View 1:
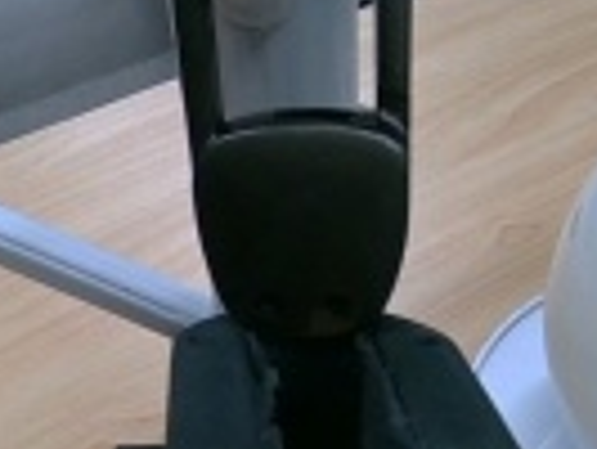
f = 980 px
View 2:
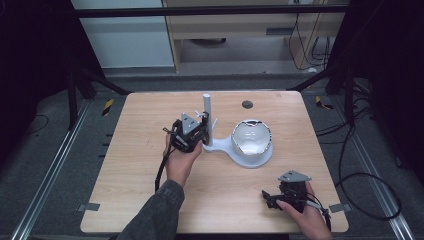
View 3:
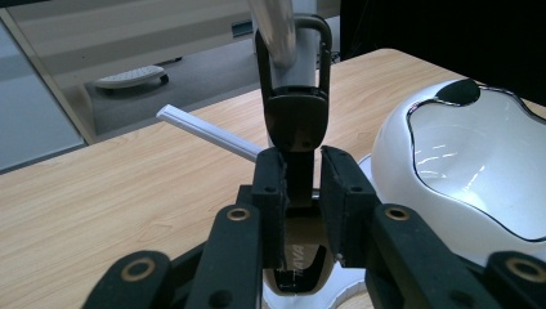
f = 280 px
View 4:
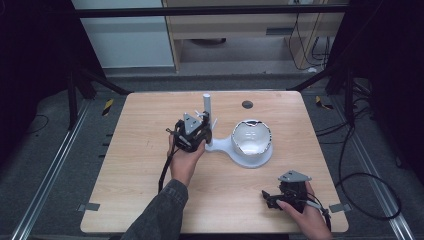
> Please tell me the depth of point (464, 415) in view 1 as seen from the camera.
88 mm
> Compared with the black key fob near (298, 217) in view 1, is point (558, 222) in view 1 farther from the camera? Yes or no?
Yes
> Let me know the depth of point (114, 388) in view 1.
312 mm
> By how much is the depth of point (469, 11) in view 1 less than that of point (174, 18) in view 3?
714 mm
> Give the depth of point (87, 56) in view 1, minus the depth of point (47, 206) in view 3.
1502 mm
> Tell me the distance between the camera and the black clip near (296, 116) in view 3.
91 mm
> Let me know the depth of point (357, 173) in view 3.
88 mm
